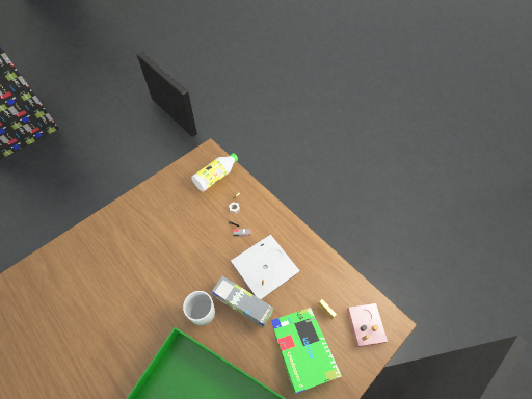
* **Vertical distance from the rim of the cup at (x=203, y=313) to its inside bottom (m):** 0.084 m
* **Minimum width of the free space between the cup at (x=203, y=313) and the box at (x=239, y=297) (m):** 0.017 m
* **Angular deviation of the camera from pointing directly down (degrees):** 31°
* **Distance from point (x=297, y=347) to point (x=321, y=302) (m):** 0.133 m
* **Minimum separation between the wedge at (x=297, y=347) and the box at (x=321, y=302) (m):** 0.022 m
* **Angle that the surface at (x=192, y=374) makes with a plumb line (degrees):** 90°
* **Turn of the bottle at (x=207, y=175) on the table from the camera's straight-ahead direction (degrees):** 42°
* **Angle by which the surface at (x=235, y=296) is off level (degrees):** 1°
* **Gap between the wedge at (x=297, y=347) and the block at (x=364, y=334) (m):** 0.081 m
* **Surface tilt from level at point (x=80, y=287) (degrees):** 0°
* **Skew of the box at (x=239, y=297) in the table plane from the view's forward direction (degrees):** 62°
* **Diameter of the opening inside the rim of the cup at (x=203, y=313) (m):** 0.068 m
